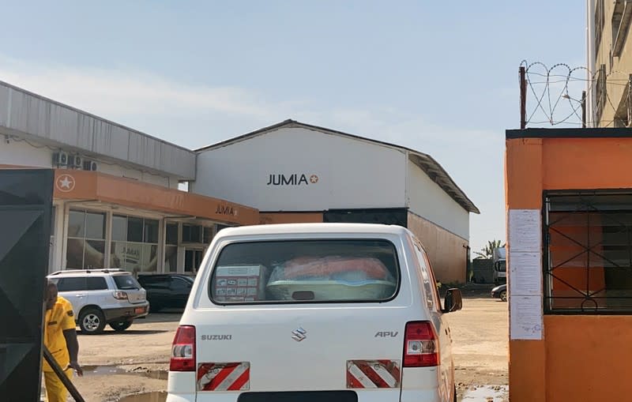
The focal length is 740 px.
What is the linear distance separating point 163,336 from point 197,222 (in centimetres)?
1738

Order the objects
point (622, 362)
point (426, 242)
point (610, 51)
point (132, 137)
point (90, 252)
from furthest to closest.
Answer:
1. point (426, 242)
2. point (132, 137)
3. point (90, 252)
4. point (610, 51)
5. point (622, 362)

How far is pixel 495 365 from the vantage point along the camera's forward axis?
1295cm

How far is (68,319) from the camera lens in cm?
702

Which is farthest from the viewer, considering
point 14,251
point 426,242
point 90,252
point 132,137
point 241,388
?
point 426,242

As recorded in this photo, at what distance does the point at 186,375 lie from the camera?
4.73 m

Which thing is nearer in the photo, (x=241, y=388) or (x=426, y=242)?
(x=241, y=388)

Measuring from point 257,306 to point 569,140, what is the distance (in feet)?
15.2

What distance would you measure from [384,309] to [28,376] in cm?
290

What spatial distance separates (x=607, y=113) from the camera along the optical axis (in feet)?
61.0

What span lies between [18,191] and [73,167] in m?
24.8

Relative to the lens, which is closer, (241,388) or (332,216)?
(241,388)

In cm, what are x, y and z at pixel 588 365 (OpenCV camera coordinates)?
(284, 171, 772)

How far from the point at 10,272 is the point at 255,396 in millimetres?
2363

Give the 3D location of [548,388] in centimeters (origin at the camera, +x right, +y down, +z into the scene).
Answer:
(245, 197, 780)

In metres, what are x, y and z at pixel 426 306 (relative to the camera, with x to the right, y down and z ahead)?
(0.74, 0.70, 4.93)

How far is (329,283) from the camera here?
5.11 meters

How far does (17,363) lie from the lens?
5.70m

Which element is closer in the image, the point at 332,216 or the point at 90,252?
the point at 90,252

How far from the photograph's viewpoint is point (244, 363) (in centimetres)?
471

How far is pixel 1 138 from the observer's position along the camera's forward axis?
83.7 ft

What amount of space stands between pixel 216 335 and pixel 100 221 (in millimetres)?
24688

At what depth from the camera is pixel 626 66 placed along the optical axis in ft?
49.6
